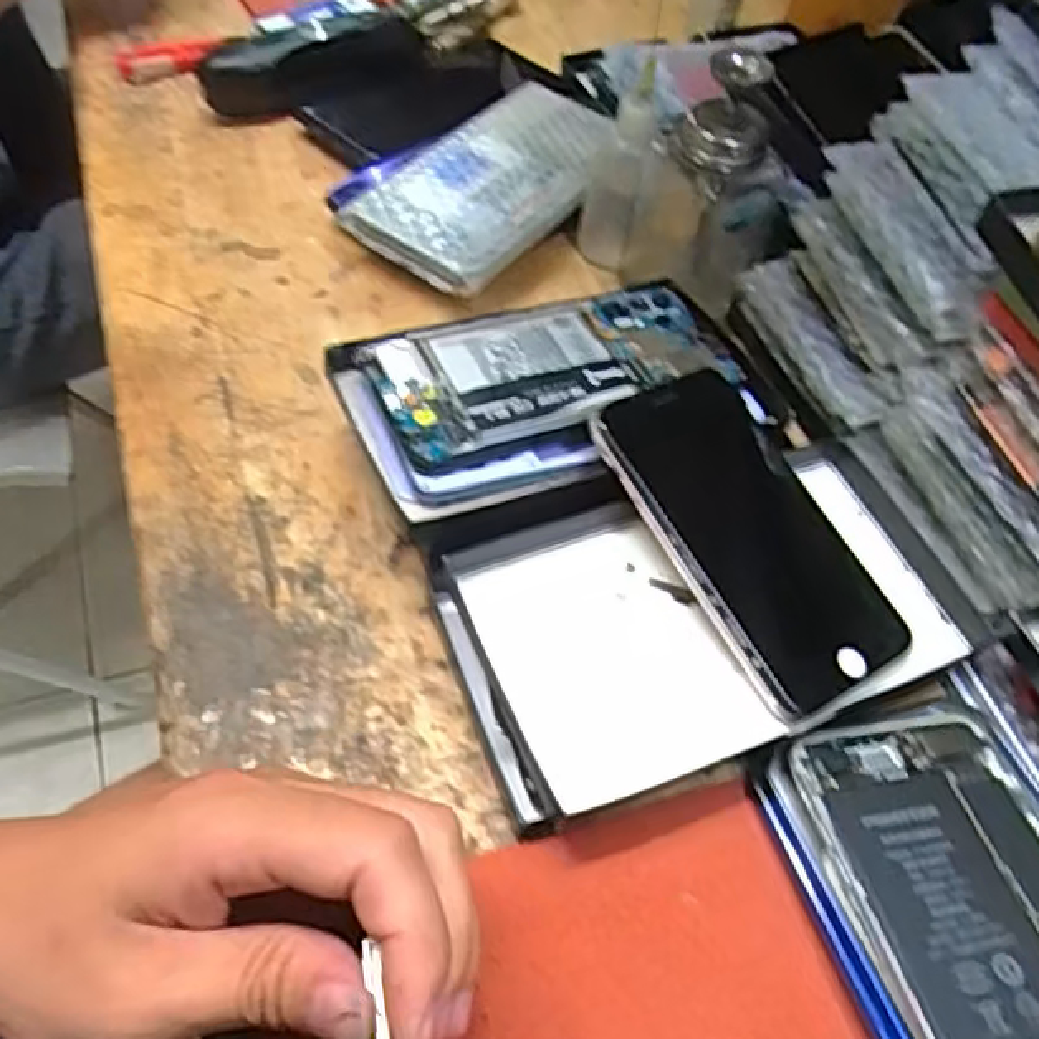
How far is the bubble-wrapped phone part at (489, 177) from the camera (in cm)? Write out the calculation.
Edges: (389, 262), (602, 115)
True size ~ 13.8 cm
Size in pixels = sqrt((602 - 389)**2 + (262 - 115)**2) = 259 px
Focal length ~ 930 px
Distance = focal length * true size / size in pixels = 930 * 13.8 / 259 = 49.6 cm
